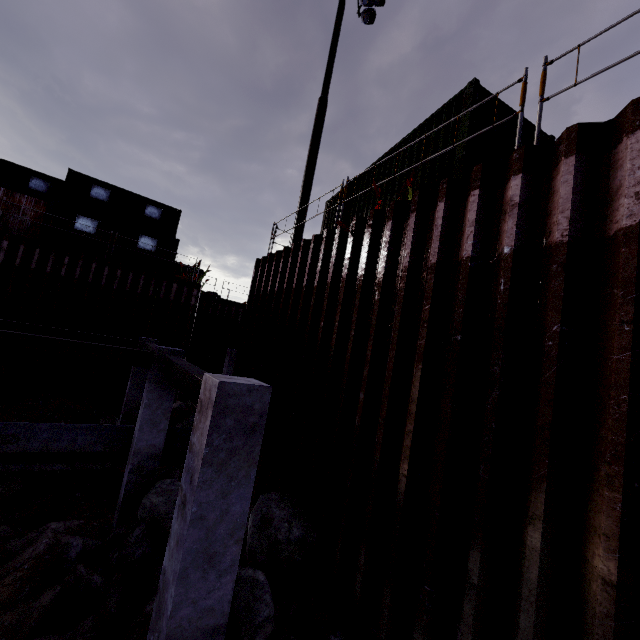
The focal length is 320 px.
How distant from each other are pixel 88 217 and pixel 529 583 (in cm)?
2095

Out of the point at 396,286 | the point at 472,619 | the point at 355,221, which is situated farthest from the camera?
the point at 355,221

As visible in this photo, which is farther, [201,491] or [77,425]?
[77,425]

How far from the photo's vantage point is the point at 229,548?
3307 mm

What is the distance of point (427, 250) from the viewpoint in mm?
4719

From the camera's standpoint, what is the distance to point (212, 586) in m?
3.21

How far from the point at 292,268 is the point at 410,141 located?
156 inches

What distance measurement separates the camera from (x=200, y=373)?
490 centimetres

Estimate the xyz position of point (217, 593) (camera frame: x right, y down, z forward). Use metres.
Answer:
(-1.04, 2.77, 3.24)

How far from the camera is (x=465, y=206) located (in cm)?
433

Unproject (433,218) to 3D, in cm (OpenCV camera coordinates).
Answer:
(168, -151, 475)

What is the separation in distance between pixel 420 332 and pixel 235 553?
3.34 m

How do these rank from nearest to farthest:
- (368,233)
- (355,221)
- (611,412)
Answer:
1. (611,412)
2. (368,233)
3. (355,221)

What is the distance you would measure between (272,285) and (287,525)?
228 inches

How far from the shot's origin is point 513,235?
355 centimetres

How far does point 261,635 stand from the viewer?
12.0 ft

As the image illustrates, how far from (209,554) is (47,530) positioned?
21.0 ft

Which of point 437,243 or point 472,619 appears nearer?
point 472,619

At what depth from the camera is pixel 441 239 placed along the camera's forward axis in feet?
14.4

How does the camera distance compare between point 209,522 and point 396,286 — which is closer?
point 209,522

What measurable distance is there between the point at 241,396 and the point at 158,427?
208 inches

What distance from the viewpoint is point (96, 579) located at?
5090 millimetres

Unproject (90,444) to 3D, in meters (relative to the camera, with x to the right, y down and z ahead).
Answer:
(-6.00, 3.25, 8.36)
